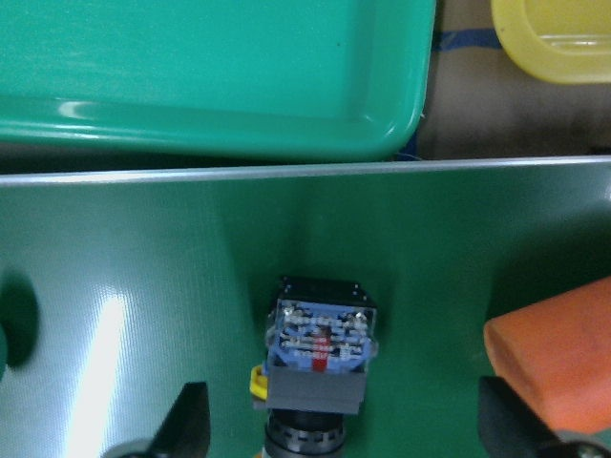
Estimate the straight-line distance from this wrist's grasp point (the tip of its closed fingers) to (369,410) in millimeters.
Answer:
27

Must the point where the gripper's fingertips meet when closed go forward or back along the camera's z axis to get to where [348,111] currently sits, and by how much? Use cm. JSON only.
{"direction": "forward", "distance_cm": 5.8}

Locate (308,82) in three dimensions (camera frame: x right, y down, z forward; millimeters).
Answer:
(1, -71, 215)

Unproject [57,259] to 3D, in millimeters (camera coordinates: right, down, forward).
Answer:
(-91, 11, 162)

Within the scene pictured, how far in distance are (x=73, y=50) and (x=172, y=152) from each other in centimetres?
7.1

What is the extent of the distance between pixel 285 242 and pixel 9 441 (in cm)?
13.7

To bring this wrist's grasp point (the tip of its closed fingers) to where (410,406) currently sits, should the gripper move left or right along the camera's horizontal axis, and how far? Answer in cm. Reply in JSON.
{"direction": "right", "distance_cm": 2.9}

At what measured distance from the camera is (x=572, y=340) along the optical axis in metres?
0.15

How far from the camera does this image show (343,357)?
0.15 m

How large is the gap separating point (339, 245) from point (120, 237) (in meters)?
0.08

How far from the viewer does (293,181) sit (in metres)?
0.16

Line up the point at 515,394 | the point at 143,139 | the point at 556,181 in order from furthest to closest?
1. the point at 143,139
2. the point at 556,181
3. the point at 515,394

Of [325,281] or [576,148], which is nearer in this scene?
[325,281]

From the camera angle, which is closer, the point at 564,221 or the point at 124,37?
the point at 564,221

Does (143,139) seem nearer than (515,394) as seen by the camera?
No

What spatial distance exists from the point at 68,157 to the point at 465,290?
7.53 inches

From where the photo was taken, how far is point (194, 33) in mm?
208

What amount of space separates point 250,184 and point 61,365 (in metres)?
0.10

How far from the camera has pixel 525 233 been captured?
16.6cm

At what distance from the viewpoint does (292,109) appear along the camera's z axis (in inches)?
8.56

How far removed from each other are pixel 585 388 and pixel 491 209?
0.07 m

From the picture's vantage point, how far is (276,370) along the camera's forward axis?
151mm

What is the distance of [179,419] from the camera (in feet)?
0.40

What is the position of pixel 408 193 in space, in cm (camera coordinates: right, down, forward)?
(3.7, -1.3, 16.1)

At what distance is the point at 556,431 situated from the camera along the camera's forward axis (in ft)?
0.36

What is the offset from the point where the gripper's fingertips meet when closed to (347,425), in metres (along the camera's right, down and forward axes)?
(0.005, 0.021, 0.019)

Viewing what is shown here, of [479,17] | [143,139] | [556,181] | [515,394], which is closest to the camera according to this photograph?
[515,394]
